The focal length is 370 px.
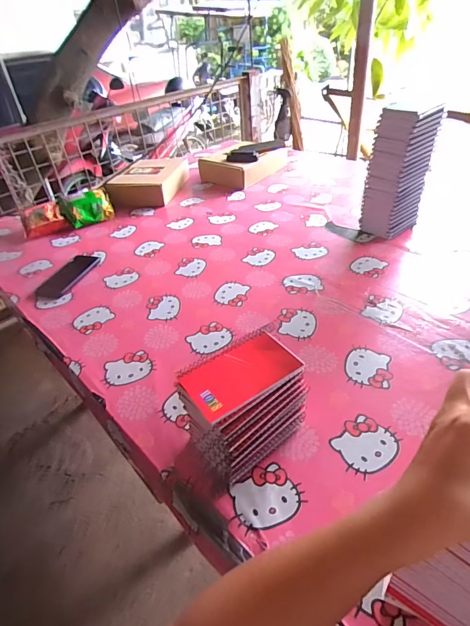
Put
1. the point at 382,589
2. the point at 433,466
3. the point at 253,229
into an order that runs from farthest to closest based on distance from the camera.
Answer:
1. the point at 253,229
2. the point at 382,589
3. the point at 433,466

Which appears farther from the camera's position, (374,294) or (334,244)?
(334,244)

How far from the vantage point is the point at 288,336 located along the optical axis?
0.669m

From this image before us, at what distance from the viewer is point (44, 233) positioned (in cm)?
105.6

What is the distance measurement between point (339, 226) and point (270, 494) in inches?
29.10

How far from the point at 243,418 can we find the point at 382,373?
0.286 m

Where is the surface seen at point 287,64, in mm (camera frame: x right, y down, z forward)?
(265, -1243, 1852)

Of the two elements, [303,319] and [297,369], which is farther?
[303,319]

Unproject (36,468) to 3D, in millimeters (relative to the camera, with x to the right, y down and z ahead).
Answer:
(-788, 618, 1473)

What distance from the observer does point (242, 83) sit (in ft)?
5.699

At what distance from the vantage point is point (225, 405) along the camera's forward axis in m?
0.404

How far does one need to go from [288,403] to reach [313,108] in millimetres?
2203

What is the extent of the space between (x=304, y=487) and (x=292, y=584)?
0.710 feet

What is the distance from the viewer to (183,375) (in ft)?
1.440

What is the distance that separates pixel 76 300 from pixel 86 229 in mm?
356

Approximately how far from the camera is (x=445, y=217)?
1.006 meters

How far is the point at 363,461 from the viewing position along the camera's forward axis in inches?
18.75

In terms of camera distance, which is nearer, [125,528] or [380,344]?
[380,344]

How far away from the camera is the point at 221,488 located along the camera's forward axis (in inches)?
17.78

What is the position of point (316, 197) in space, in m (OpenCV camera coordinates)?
(0.253, -0.357, 1.145)

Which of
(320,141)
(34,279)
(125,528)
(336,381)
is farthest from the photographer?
(320,141)

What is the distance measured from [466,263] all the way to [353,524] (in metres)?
0.749

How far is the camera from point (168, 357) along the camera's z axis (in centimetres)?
65.0
